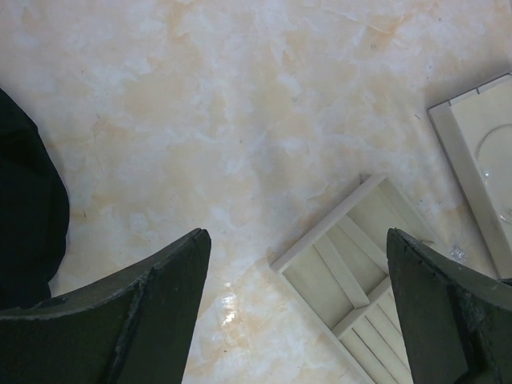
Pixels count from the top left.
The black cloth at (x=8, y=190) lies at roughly 22.4 cm from the camera.
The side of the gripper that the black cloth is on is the left.
